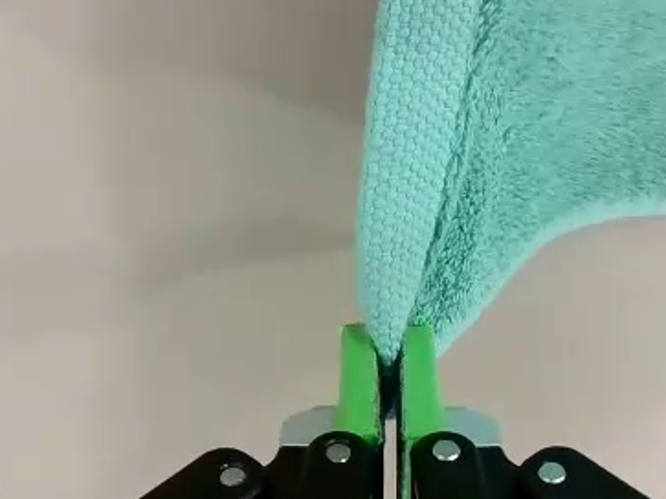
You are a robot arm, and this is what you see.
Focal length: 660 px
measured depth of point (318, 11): 19.6 centimeters
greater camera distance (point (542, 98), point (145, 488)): point (145, 488)
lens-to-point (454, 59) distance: 11.8 centimeters
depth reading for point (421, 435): 10.8 centimeters
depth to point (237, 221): 23.0 centimeters
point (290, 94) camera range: 20.9 centimeters
